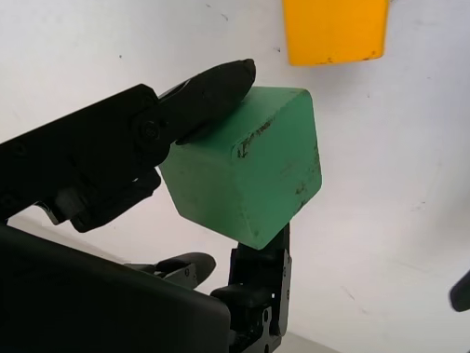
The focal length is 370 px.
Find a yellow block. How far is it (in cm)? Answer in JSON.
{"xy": [334, 24], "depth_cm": 17.0}
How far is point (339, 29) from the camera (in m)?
0.170
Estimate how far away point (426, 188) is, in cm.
35.8
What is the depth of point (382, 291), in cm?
52.8
